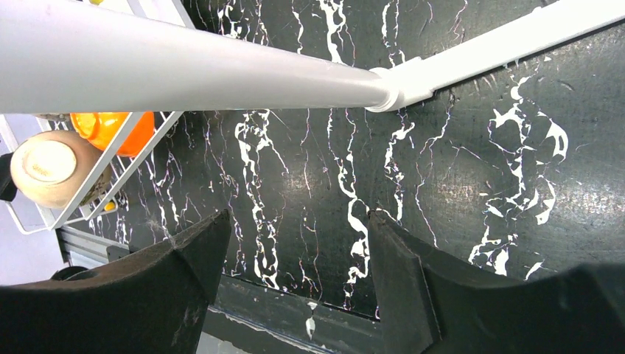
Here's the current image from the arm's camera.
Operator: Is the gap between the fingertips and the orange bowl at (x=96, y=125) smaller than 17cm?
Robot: no
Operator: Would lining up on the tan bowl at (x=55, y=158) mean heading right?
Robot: no
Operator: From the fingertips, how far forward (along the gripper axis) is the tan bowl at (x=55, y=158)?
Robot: 21.6cm
